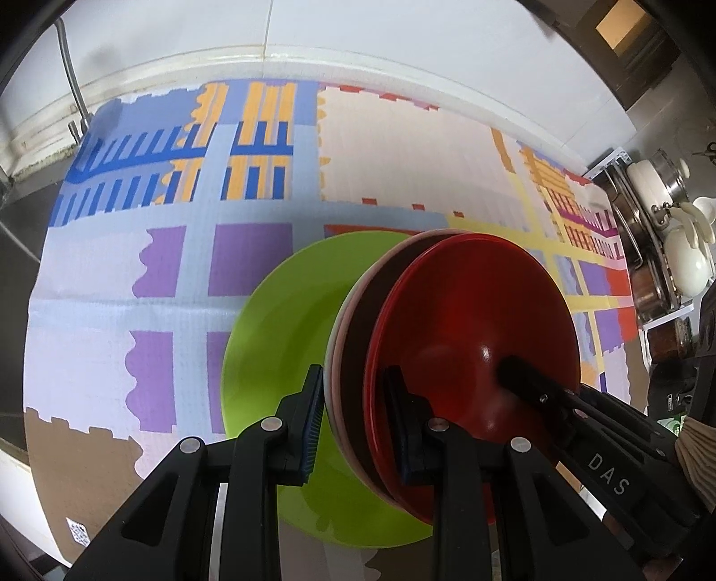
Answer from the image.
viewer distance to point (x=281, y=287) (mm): 157
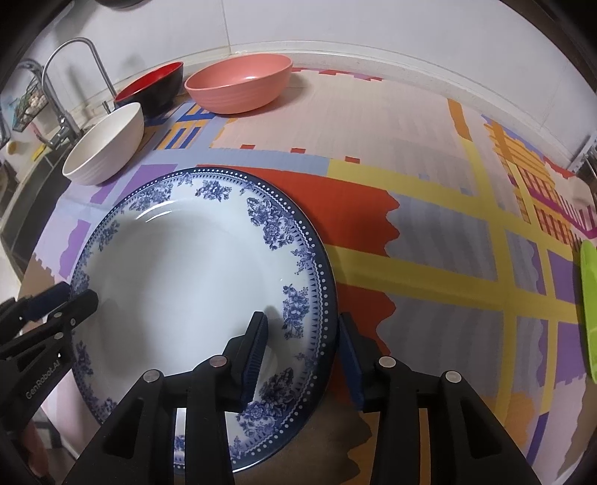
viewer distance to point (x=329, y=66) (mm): 251
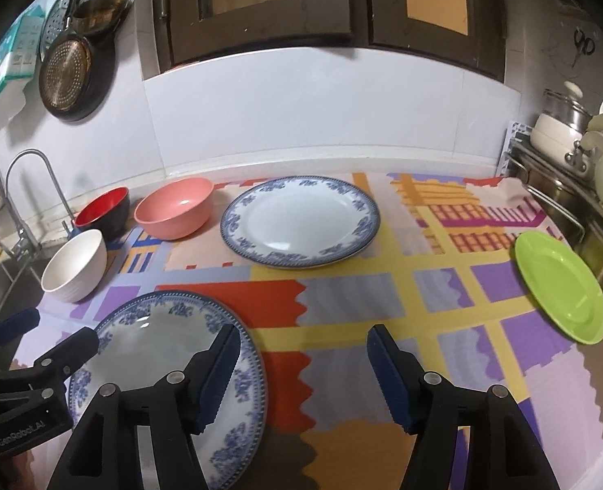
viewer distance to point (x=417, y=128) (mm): 393
